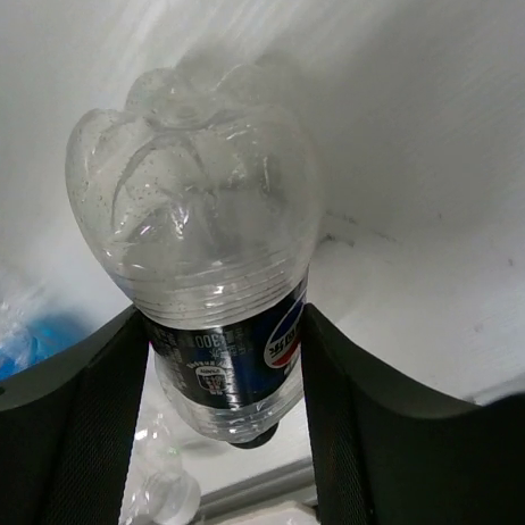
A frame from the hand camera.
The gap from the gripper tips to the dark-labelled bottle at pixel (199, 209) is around 43 millimeters.
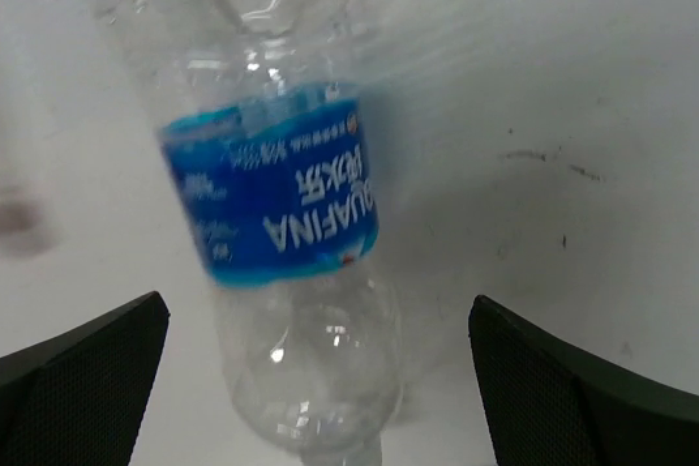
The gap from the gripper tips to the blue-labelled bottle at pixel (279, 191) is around 40 millimeters.
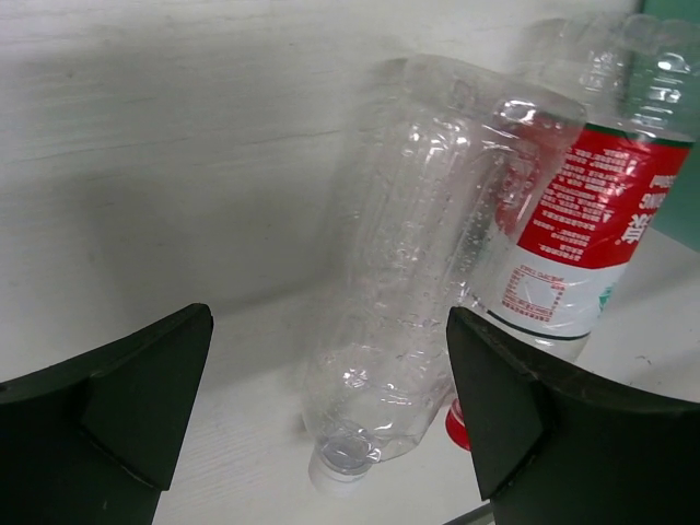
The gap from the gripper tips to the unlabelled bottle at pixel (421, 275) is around 89 millimeters.
